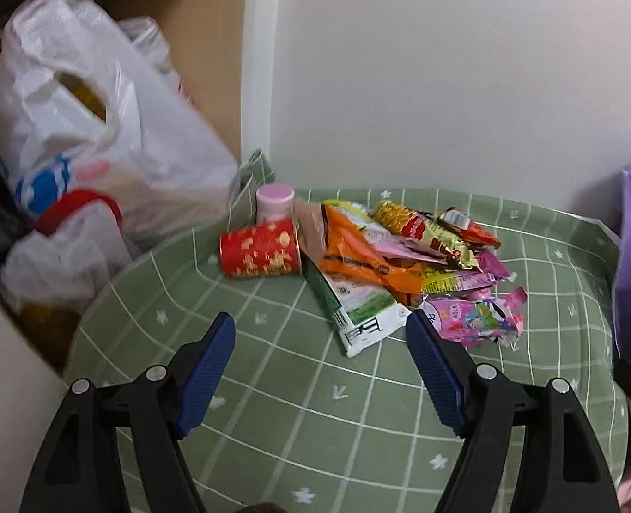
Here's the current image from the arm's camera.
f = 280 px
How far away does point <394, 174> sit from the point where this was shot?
roughly 43.2 centimeters
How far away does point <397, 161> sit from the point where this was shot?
roughly 42.3 centimeters
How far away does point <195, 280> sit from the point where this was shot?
roughly 32.9 centimeters
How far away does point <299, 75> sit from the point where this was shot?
roughly 40.4 centimeters
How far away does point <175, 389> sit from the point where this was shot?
roughly 7.5 centimeters
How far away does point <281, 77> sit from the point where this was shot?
roughly 41.6 centimeters
